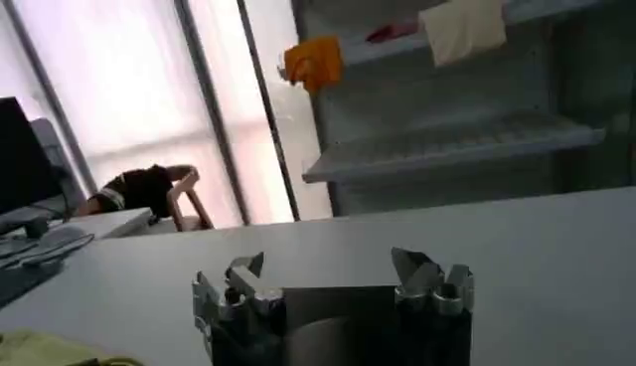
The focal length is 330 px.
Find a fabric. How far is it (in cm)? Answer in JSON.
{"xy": [312, 59], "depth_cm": 102.8}
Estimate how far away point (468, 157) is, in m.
0.998
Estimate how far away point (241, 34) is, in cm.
169.5
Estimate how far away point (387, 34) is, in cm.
105.4
